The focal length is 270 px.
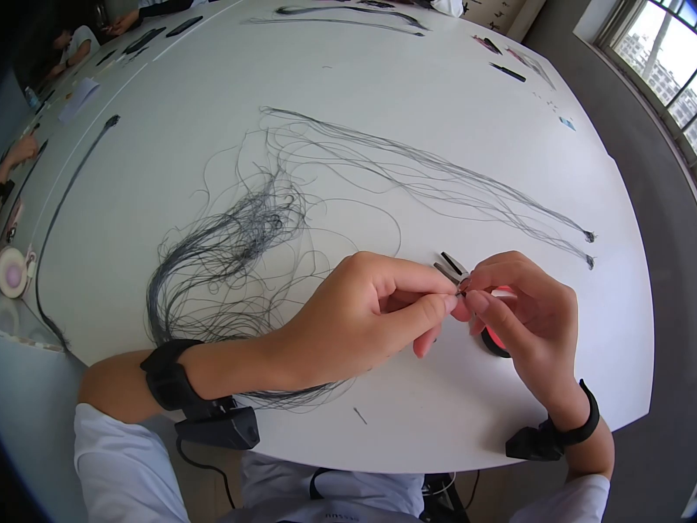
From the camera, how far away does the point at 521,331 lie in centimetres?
13.1

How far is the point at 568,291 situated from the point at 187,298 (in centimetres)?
30.5

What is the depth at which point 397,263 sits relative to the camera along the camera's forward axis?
14.3cm

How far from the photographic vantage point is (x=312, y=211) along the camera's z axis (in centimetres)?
25.6

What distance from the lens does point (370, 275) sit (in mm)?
135

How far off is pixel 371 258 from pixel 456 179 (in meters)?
0.205

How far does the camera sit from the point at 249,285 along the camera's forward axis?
0.226 m

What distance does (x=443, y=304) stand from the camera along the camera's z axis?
0.461 feet

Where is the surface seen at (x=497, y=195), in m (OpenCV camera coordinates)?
(0.181, -0.081, 0.283)

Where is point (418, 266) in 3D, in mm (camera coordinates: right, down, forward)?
(39, 3, 146)

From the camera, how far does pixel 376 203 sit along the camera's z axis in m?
0.264

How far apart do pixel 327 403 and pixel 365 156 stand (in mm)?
252

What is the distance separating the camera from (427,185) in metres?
0.278

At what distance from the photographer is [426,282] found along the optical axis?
0.472 feet

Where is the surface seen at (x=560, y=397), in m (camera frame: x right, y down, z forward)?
(0.145, 0.096, 0.124)

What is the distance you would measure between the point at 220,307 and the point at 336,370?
14.5 cm
